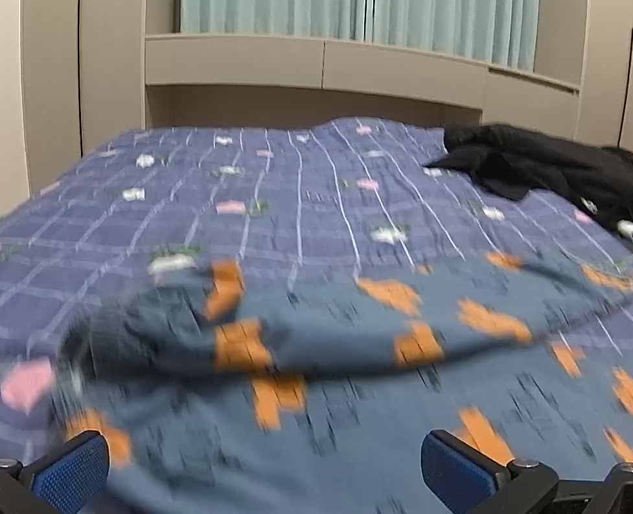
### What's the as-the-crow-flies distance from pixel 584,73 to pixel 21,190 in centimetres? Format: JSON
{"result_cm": 249.2}

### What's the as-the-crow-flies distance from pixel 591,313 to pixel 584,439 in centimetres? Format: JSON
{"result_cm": 22.8}

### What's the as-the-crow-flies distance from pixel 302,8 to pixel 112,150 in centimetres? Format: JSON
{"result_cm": 144.3}

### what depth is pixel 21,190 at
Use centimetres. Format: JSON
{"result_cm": 176.8}

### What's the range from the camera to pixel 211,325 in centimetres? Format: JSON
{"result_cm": 32.5}

